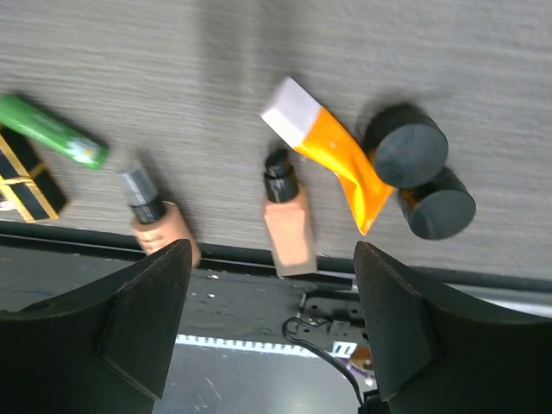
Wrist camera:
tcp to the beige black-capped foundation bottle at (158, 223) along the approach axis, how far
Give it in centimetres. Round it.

7 centimetres

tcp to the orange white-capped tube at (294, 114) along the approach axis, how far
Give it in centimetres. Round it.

9 centimetres

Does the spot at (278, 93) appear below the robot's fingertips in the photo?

No

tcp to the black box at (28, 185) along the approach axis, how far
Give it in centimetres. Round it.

8 centimetres

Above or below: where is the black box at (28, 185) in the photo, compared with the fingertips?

Above

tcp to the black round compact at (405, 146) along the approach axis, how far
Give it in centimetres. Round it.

7 centimetres

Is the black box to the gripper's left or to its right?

Left

